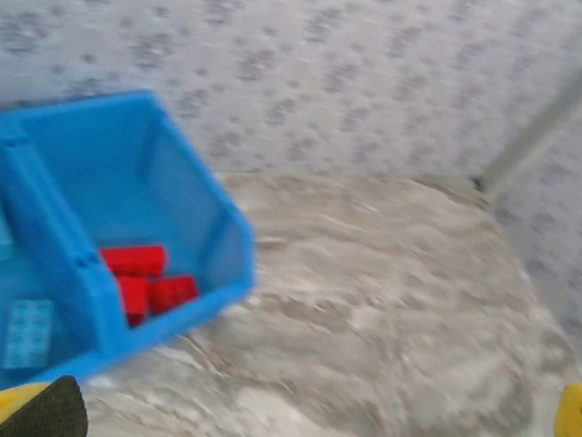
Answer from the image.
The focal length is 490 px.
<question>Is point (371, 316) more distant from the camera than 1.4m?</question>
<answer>No.</answer>
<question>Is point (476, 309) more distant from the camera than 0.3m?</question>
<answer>Yes.</answer>
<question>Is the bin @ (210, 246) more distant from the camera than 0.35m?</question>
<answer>Yes.</answer>
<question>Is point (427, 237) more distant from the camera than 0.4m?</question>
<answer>Yes.</answer>
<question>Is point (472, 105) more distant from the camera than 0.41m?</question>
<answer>Yes.</answer>
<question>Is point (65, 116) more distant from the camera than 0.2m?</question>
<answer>Yes.</answer>
